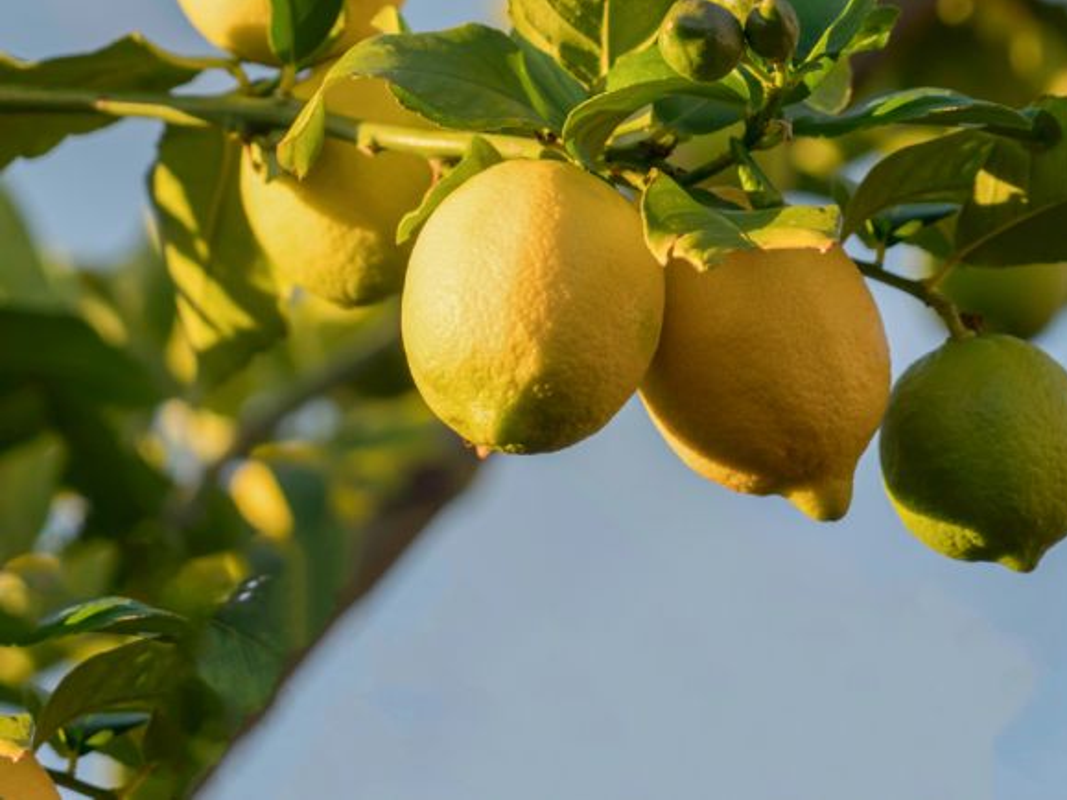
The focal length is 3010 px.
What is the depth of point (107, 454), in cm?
107.4
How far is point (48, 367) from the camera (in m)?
1.025
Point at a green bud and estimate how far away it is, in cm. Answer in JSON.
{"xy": [701, 39], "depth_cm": 73.4}
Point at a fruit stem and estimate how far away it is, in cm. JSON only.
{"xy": [918, 294], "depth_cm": 82.4}
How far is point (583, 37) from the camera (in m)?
0.816
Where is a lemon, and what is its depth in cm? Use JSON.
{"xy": [531, 308], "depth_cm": 72.6}
